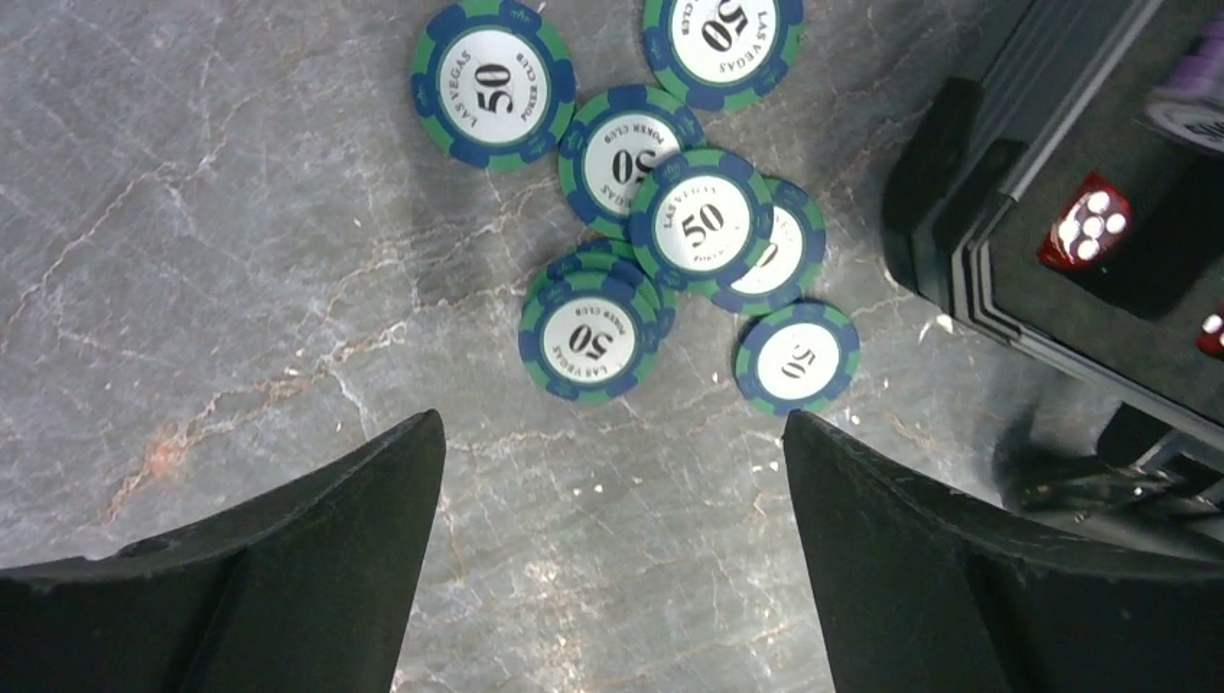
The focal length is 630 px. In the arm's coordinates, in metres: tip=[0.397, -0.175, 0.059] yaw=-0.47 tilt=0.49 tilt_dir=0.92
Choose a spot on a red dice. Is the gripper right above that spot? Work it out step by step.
Red dice: pixel (1086, 234)
Going straight down, the gripper lands at: (603, 366)
Error right in the picture ≈ 0.106 m
Error up in the picture ≈ 0.044 m
Picture right, in the arm's axes = (cos(yaw), sin(yaw)) = (cos(-0.47), sin(-0.47)) = (0.892, -0.453)
Picture up, in the arm's axes = (-sin(yaw), cos(yaw)) = (0.453, 0.892)
Move = error right × picture right + error up × picture up = 0.106 × (0.892, -0.453) + 0.044 × (0.453, 0.892) = (0.114, -0.009) m
Goal = tip + move = (0.397, -0.175) + (0.114, -0.009) = (0.511, -0.184) m
Length of the move = √(0.114² + (-0.009)²) = 0.114 m
Lined up (within 0.02 m)? 0.114 ≥ 0.02, so no
